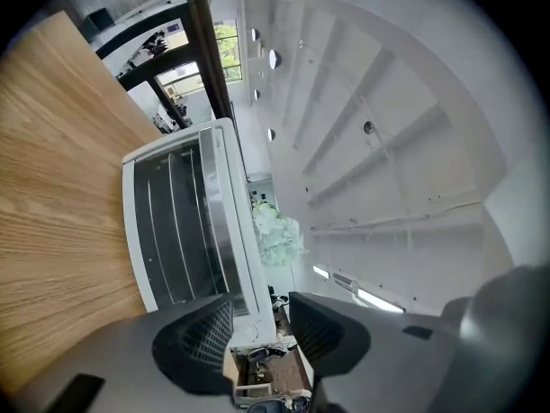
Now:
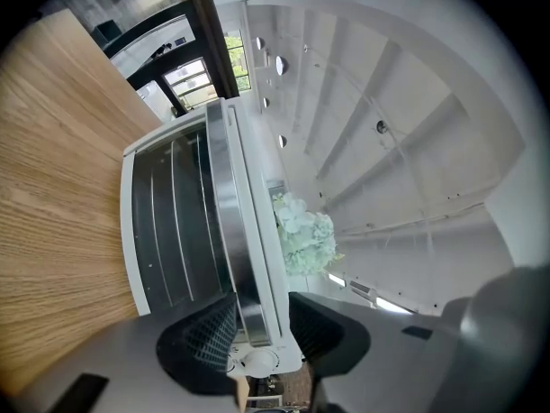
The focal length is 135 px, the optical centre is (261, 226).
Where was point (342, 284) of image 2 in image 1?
[326, 276]
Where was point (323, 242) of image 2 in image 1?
[291, 240]
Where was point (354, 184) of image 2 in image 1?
[339, 180]
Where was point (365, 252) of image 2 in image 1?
[347, 245]
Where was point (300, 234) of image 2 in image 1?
[271, 235]
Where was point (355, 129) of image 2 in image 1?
[343, 127]
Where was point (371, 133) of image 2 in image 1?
[358, 133]
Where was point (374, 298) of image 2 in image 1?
[356, 289]
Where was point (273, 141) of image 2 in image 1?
[261, 133]
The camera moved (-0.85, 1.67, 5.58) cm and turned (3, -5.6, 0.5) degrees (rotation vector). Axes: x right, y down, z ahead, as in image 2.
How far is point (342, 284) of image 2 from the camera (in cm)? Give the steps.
In image 1: (326, 276)
Lens distortion: too large to triangulate
Depth ≈ 365.0 cm
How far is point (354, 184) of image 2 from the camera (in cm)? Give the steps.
In image 1: (339, 180)
Lens distortion: too large to triangulate
Depth ≈ 324.9 cm
